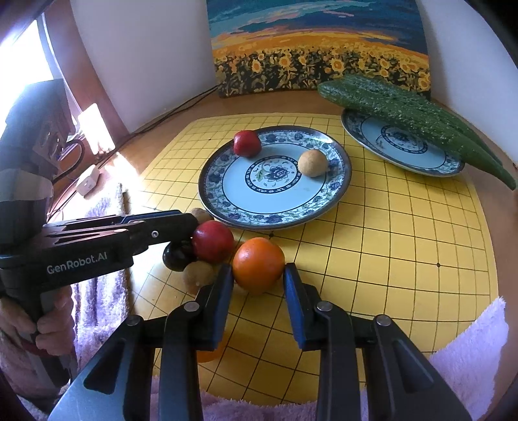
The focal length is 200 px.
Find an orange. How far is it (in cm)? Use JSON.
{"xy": [258, 263], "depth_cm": 10.9}
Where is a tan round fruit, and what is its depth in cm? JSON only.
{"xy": [311, 161], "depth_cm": 16.2}
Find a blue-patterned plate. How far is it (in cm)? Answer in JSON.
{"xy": [261, 192], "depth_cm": 18.1}
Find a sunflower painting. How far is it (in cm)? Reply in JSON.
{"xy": [254, 54], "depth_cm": 32.6}
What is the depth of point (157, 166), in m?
0.27
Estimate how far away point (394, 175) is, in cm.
16.5
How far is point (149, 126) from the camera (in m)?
0.43
